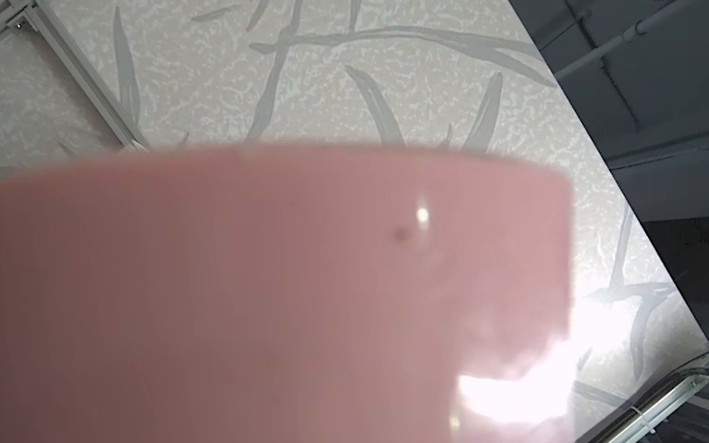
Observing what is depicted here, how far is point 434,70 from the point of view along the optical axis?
0.791m

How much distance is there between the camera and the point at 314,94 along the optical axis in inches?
29.58

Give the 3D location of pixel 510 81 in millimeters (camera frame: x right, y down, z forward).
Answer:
(235, -197, 812)

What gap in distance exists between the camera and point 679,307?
2.802 ft

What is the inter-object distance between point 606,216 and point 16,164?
91.1cm

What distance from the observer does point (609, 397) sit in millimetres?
826

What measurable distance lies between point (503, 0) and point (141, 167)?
85.7 centimetres

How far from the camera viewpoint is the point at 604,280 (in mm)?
831

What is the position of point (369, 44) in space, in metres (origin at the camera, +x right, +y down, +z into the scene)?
(0.016, -0.246, 0.772)

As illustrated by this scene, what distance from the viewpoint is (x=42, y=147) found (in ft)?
2.172

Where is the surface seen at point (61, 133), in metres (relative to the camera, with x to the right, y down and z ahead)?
(-0.427, -0.118, 0.668)

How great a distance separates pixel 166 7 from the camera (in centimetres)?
71.0

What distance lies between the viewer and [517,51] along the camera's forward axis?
0.815 metres

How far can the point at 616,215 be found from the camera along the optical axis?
83.7 cm
